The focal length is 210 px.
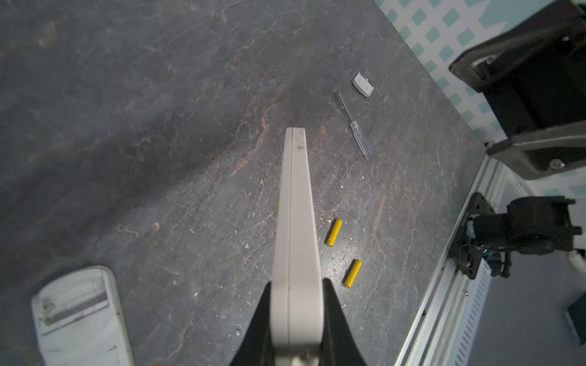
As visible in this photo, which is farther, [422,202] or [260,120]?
[422,202]

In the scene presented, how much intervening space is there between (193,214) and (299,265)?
0.811 ft

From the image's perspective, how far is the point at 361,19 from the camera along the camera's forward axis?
527mm

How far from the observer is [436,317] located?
14.45 inches

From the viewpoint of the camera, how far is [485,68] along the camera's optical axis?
0.17m

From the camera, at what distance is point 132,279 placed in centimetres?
22.9

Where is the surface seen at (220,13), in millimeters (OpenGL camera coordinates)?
(-138, 276, -369)

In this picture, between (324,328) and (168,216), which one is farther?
(168,216)

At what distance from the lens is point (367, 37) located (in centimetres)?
51.5

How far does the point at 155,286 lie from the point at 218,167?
15.2 centimetres

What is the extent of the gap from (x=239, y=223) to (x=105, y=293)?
14.7 cm

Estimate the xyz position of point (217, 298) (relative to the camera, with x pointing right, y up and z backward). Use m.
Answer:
(-0.098, -0.140, -0.253)

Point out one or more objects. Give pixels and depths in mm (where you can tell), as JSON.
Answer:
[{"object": "small grey cover", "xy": [363, 84], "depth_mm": 458}, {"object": "white remote control", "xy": [85, 326], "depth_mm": 196}, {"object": "clear-handled screwdriver", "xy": [356, 130]}]

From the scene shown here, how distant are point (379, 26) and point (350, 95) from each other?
0.27 meters

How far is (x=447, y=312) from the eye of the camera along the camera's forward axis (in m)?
0.38

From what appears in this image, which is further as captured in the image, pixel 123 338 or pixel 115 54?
pixel 115 54

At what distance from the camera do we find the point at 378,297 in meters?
0.33

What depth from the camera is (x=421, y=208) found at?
0.42 meters
